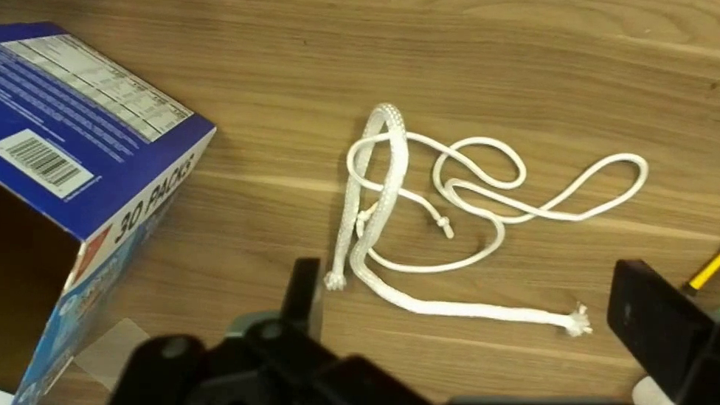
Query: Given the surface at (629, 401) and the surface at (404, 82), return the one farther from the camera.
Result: the surface at (629, 401)
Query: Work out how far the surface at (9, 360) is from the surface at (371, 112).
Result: approx. 14.4 in
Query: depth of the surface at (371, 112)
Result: approx. 19.3 in
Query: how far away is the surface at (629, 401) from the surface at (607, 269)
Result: approx. 6.9 in
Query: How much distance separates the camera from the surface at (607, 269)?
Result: approx. 21.5 in
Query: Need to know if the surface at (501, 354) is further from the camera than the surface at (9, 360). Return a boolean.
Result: true
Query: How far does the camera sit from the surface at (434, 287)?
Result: approx. 22.2 in
